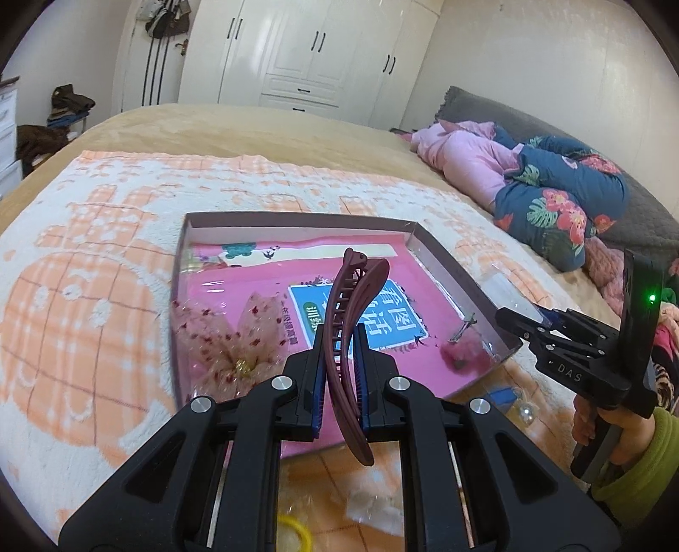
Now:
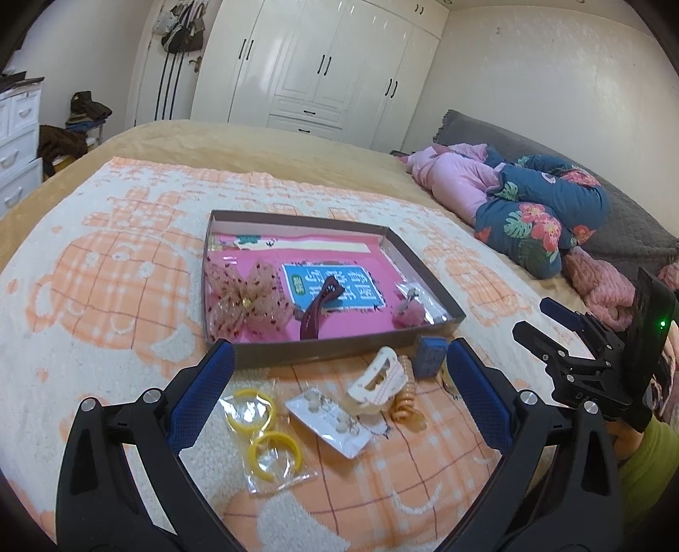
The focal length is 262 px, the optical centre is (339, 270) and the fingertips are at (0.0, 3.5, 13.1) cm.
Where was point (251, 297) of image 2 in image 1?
[249, 361]
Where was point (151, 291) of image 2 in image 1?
[108, 348]
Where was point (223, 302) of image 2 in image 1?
[205, 378]
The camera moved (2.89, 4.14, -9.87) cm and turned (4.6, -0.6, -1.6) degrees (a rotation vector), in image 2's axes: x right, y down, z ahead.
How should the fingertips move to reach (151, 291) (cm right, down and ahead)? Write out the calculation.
Same point in image 1: (108, 348)
Lens distortion: too large to triangulate
Depth ≈ 22.7 cm
Right of the camera ≈ -20.1 cm
Down from the camera ≈ 2.2 cm
Offset = (right, down, depth) − fingertips = (-20.1, 2.2, 22.7) − (0.0, 3.5, 13.1) = (-20.1, -1.3, 9.6) cm
Between the fingers? no
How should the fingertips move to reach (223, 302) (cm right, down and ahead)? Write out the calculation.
Same point in image 1: (205, 378)
Lens distortion: too large to triangulate
Depth ≈ 22.0 cm
Right of the camera ≈ -10.6 cm
Down from the camera ≈ 2.9 cm
Offset = (right, down, depth) − fingertips = (-10.6, 2.9, 22.0) − (0.0, 3.5, 13.1) = (-10.6, -0.6, 8.9) cm
Between the fingers? no
